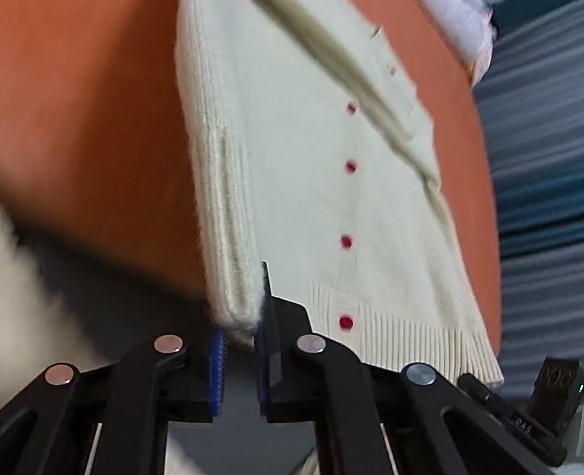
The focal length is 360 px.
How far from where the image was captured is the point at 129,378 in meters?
0.067

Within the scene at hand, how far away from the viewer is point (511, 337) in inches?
51.84

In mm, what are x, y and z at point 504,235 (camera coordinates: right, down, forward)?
(1009, 29, 1476)

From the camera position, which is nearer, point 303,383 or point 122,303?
point 303,383

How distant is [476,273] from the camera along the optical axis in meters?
0.843

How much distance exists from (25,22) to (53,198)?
0.350 feet

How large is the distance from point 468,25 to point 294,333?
63.79 inches

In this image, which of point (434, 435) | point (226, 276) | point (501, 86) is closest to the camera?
point (434, 435)

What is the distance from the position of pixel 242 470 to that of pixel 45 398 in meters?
0.215

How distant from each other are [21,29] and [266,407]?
214 millimetres

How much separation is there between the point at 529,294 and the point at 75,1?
173.3 centimetres

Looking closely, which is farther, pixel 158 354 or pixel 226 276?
pixel 226 276

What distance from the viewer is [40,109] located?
0.467 ft

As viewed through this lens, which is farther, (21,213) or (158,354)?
(21,213)

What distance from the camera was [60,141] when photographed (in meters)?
0.151

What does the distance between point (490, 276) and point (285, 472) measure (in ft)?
3.204

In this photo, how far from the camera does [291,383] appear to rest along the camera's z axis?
7.8 cm

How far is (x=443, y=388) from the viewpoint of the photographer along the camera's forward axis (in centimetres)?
7.2

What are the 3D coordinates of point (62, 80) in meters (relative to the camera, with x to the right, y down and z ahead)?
(-0.125, -0.084, 0.152)

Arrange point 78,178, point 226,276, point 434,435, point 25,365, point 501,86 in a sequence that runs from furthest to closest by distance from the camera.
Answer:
point 501,86, point 78,178, point 25,365, point 226,276, point 434,435

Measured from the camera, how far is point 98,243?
168 mm

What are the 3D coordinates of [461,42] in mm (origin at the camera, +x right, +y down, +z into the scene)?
(773, -795, 1254)

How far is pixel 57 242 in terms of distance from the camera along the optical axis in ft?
0.505
